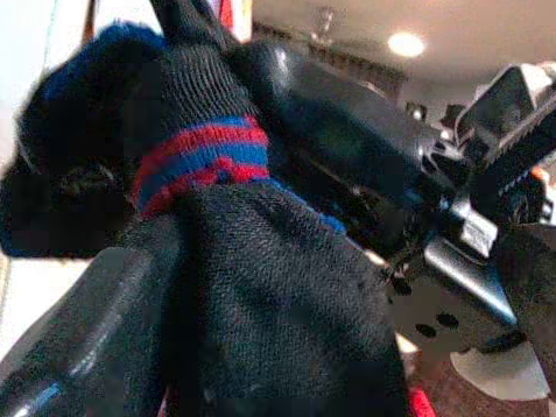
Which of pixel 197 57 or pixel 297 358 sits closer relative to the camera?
pixel 297 358

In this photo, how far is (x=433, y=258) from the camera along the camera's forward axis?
10.6 cm

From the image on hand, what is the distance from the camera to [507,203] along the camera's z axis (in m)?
0.12

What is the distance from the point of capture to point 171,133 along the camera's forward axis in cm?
10.0

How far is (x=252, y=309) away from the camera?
0.08 m

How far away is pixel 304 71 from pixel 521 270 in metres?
0.07

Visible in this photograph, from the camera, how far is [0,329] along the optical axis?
27.8 centimetres

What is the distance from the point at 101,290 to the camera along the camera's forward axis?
0.222 ft

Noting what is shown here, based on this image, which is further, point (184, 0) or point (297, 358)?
point (184, 0)

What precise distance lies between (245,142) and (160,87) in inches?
0.87

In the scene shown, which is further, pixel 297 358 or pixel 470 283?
pixel 470 283

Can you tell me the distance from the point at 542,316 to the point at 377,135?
0.05 m

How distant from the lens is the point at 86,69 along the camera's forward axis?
0.363 feet

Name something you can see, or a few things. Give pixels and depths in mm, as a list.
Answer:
- hanging sock [204, 263]: 82 mm

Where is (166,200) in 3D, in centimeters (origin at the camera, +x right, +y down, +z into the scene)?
(-2.3, -0.1, 9.8)

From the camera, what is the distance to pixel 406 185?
0.357ft

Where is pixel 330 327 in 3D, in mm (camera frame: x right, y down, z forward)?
(10, 22, 86)
